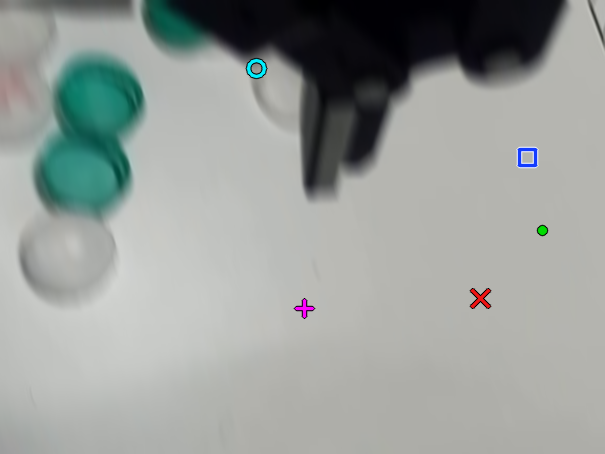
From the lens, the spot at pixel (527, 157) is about 474 mm away.
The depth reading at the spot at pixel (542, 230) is 457 mm.
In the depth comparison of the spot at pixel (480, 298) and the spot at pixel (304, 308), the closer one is the spot at pixel (304, 308).
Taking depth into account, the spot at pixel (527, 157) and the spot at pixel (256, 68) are 190 mm apart.
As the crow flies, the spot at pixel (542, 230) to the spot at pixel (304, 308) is 181 mm.
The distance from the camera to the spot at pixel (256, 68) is 394 mm.
